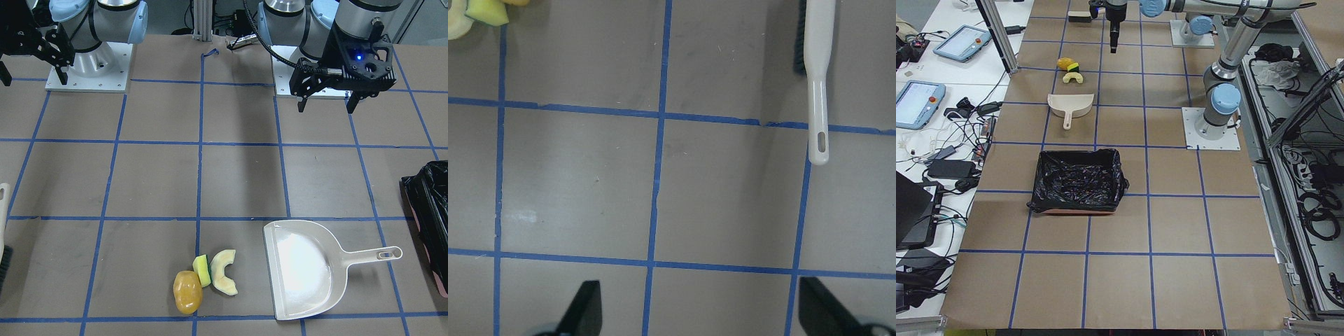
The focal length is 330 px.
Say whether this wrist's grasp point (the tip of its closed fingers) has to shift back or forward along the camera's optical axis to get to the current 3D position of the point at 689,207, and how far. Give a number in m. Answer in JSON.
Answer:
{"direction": "forward", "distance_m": 0.359}

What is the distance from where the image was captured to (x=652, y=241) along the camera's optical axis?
1.720ft

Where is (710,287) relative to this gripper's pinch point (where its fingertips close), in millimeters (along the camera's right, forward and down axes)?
(50, 375, 138)

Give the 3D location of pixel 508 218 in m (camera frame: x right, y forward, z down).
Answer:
(-0.259, 0.514, 0.078)

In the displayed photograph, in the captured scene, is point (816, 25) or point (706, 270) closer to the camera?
point (816, 25)

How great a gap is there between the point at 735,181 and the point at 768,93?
0.476ft

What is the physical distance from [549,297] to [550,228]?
11.6cm

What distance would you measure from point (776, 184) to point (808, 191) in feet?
0.176

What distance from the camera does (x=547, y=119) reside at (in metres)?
0.498

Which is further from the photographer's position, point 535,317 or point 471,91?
point 535,317

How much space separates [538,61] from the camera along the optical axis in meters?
0.489

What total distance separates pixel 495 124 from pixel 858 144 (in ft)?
1.867

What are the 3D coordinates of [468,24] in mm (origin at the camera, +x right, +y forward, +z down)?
(-295, 465, -208)

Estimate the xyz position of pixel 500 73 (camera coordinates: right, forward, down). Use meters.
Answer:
(-0.260, 0.490, -0.144)

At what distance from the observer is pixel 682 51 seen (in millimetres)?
493

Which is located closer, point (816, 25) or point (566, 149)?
point (816, 25)

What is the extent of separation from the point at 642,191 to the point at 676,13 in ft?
0.909

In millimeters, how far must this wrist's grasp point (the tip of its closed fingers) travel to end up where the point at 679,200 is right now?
358

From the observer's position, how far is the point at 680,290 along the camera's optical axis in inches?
21.06

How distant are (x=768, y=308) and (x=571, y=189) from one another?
0.379m

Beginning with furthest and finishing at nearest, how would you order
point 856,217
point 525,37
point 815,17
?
point 856,217
point 525,37
point 815,17

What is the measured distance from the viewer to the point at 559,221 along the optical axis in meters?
0.517

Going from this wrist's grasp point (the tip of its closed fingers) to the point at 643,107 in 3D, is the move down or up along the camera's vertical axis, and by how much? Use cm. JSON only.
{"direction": "up", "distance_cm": 15.2}

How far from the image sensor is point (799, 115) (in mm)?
508

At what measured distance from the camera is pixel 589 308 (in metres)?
0.126

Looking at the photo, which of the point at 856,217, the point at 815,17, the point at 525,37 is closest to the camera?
the point at 815,17

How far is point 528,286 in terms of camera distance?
1.730 ft
